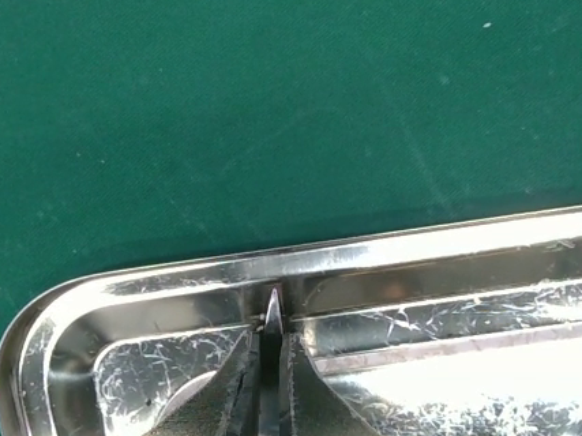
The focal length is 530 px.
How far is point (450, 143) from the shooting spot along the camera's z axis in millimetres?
140

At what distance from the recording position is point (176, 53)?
142 mm

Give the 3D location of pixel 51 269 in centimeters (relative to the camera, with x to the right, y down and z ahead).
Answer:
(-6.7, 1.4, 15.0)

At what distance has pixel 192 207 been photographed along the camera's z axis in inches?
5.74

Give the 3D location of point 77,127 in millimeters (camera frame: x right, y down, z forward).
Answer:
(-57, -24, 145)

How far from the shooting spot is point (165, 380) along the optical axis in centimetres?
14.9

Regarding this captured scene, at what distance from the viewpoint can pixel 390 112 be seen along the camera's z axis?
14.0 cm

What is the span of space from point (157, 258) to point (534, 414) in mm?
116

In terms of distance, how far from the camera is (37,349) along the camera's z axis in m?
0.15

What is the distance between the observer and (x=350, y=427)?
8.1 cm

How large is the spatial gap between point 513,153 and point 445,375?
2.49 inches

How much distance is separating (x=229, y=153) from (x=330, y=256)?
3.9 cm

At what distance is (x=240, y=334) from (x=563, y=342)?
0.296 feet

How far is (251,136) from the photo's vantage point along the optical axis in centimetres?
14.3

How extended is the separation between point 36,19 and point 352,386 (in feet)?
0.43

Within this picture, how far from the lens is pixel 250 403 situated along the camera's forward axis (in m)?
0.12

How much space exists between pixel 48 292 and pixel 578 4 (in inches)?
6.33

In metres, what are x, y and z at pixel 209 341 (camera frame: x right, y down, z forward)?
(-0.023, 0.035, 0.148)
